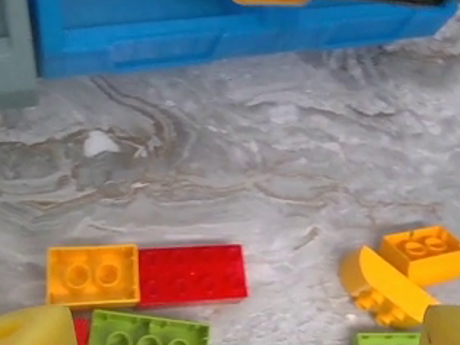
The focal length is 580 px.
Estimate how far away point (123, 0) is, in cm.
42.0
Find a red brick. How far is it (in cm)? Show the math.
Pixel: (192, 274)
Edges: (139, 278), (244, 272)
Apparent size = √((244 − 139)² + (278 − 272)²) = 105 px
Actual size ≈ 6.1 cm
Distance from the camera = focal length × actual size / apparent size = 580 × 6.1 / 105 = 33.7 cm
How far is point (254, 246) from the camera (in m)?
0.365
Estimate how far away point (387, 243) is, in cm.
37.3
